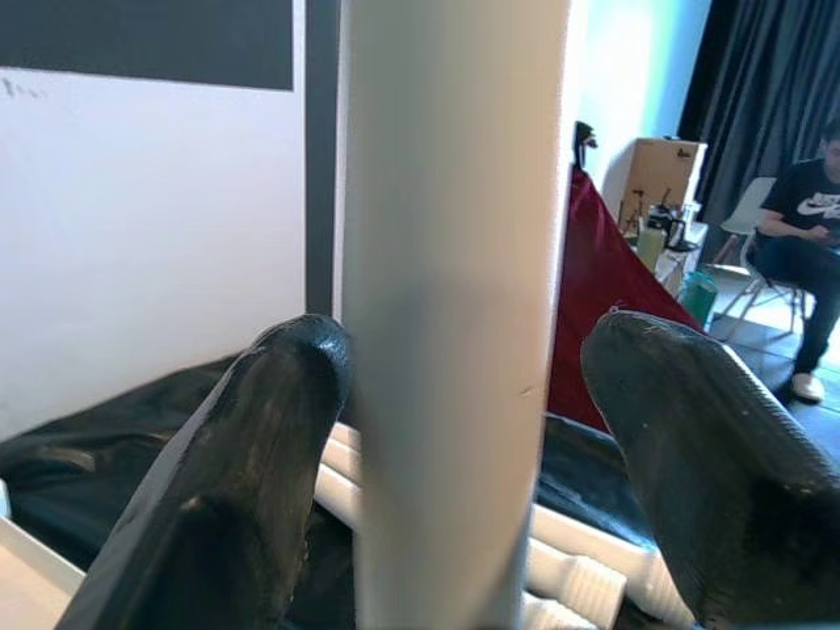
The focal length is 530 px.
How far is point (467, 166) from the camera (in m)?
0.082
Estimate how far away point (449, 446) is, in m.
0.092
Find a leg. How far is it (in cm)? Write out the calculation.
Pixel: (446, 330)
Endpoints: (343, 314), (550, 315)
Size in pixels = sqrt((550 - 343)**2 + (315 - 314)**2) = 207 px
True size ~ 3.7 cm
Distance = focal length * true size / size in pixels = 530 * 3.7 / 207 = 9.5 cm
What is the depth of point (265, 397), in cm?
6.9
